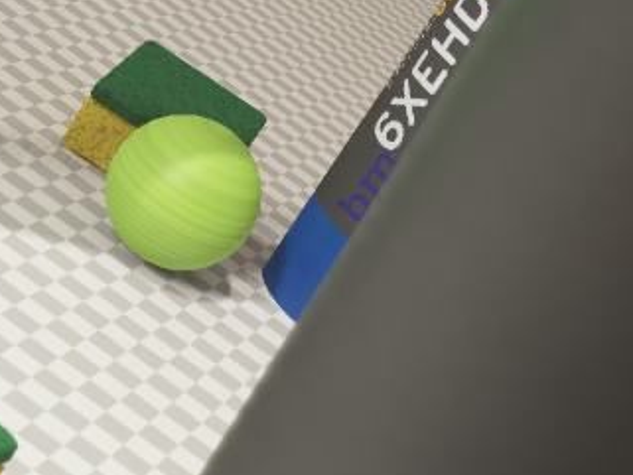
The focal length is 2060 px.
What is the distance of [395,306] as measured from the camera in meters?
0.215

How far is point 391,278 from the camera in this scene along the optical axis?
0.711ft

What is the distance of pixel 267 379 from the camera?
0.234 m

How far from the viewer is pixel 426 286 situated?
212 millimetres

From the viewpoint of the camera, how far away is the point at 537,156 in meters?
0.206

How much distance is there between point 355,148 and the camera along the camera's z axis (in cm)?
78.9
